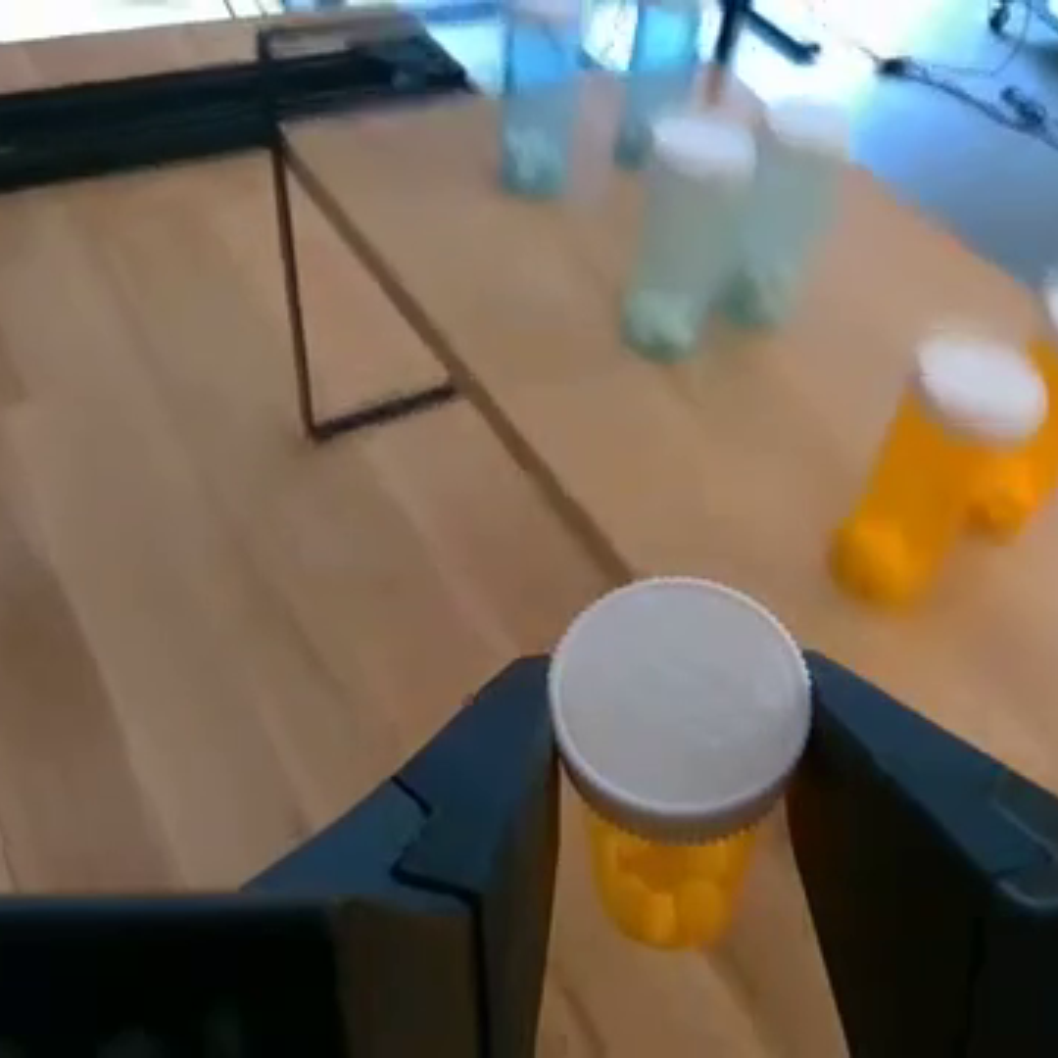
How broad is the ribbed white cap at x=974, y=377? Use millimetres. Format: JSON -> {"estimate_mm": 25}
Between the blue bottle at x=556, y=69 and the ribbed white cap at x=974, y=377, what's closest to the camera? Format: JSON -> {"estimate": "ribbed white cap"}
